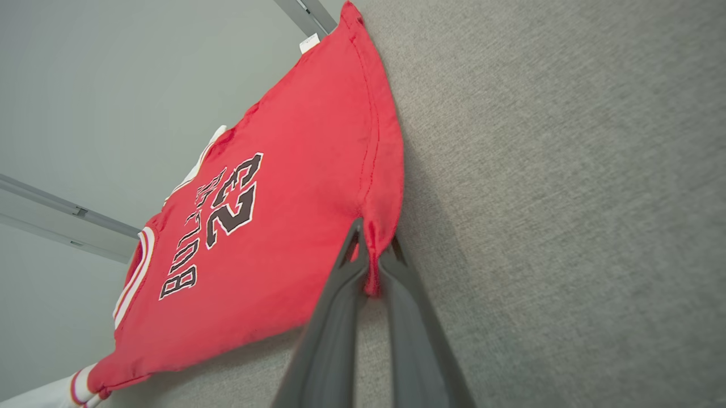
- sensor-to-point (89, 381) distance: 20.7 centimetres
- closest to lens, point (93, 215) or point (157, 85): point (157, 85)
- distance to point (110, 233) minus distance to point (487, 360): 90.3 centimetres
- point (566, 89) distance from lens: 11.7 centimetres
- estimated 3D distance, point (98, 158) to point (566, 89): 113.3 centimetres
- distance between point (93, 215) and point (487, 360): 132.2 centimetres
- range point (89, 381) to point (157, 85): 73.7 centimetres
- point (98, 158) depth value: 81.8 centimetres
